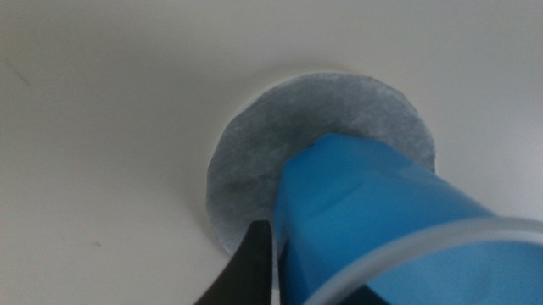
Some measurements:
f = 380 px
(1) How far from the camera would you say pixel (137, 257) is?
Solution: 0.142 metres
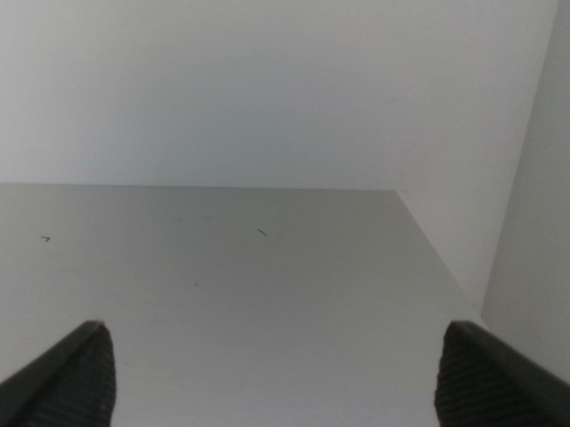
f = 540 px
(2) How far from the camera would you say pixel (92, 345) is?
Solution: 0.102 metres
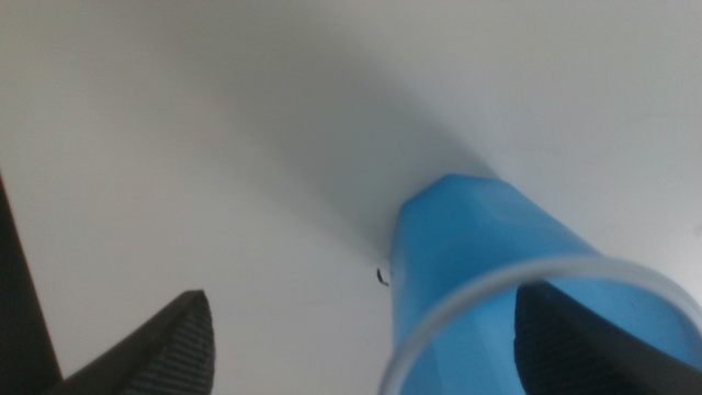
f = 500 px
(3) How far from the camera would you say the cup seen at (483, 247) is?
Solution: 0.161 metres
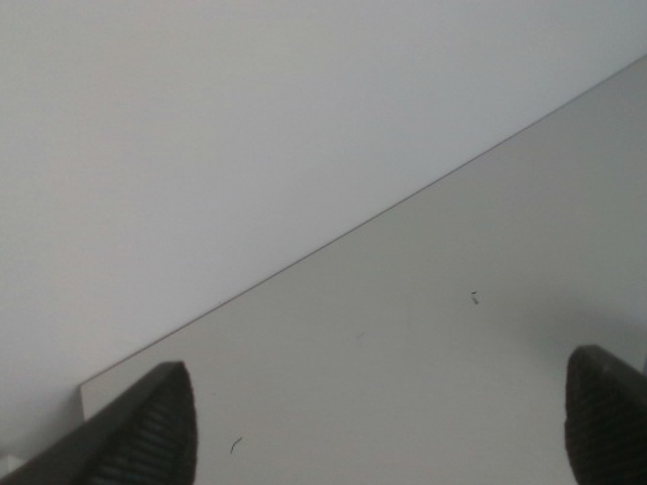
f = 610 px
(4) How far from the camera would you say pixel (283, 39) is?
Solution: 0.457 metres
